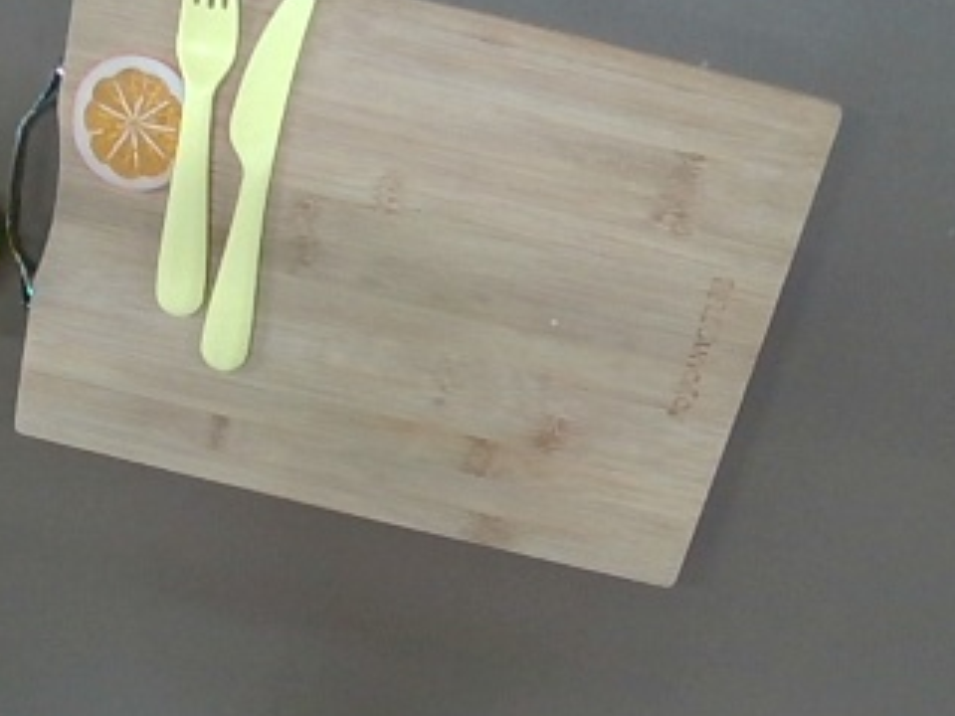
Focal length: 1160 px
Please work out how wide the orange at pixel column 126, row 105 is. Report lengths in cm.
Answer:
4.7 centimetres
